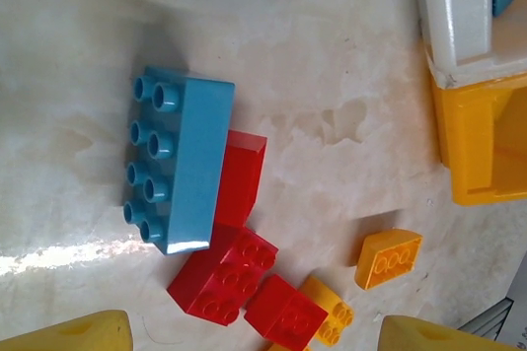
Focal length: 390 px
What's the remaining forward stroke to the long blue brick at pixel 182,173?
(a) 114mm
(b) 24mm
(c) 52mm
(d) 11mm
(c)
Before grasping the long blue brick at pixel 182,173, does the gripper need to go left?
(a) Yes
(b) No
(a)
